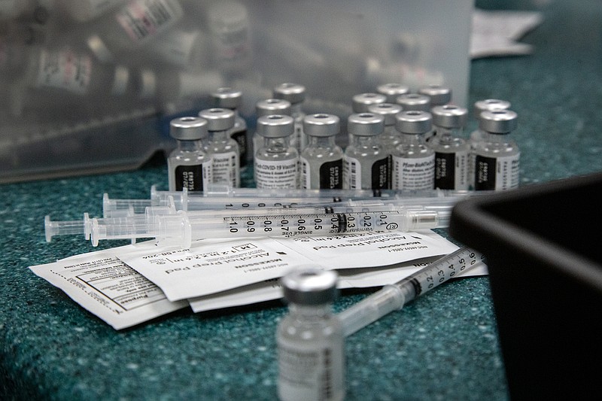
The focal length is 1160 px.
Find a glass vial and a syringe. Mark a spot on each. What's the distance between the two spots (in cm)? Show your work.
Glass vial: at (478, 132), depth ~ 43.7 cm
Syringe: at (269, 222), depth ~ 38.6 cm
Offset in the image plane ~ 8.4 cm
Depth offset = 43.7 - 38.6 = 5.1 cm
Straight-line distance = sqrt(offset in the image plane**2 + depth offset**2) = sqrt(8.4**2 + 5.1**2) = 9.8 cm
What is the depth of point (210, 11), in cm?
47.5
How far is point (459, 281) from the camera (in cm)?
36.1
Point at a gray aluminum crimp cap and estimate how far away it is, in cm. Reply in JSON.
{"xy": [310, 287], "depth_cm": 28.2}
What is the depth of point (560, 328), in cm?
26.9
